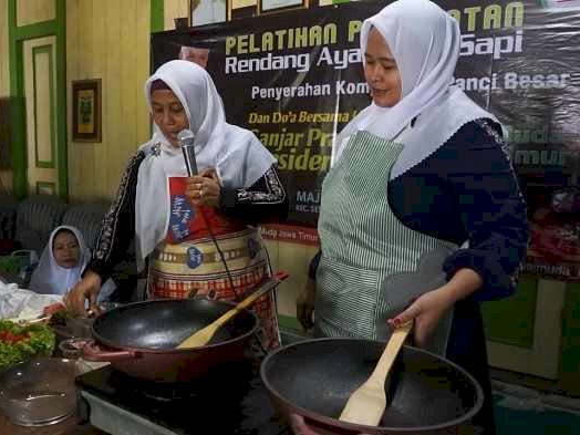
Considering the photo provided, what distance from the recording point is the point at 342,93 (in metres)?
2.31

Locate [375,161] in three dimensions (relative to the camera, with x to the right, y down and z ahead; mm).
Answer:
(159, -105, 1056)

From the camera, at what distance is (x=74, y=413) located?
0.88 metres

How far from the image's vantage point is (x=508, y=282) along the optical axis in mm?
878

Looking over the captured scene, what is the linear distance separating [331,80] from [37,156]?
8.41ft

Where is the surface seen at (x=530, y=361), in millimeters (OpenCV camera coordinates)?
(852, 511, 2047)

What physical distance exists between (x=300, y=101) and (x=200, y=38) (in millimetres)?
674

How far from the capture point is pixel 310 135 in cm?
242

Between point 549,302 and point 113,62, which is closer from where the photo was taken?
point 549,302

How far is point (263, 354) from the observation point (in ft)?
3.09

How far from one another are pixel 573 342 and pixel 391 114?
1.35 m

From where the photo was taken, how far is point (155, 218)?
135cm

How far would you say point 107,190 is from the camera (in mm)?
3496

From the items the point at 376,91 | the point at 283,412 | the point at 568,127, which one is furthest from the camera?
the point at 568,127

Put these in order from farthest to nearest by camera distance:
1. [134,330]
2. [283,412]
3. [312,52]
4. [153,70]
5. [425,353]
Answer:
[153,70] → [312,52] → [134,330] → [425,353] → [283,412]

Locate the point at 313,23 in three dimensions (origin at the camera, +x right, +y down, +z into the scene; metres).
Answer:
(0.10, -0.81, 2.35)

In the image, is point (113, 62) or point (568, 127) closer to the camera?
point (568, 127)

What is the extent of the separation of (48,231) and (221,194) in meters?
2.53

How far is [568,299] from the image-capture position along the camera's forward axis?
196 cm

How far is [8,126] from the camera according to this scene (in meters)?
4.15

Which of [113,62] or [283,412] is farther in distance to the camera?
[113,62]

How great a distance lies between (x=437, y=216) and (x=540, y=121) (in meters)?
1.06

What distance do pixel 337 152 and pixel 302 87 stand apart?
4.04ft
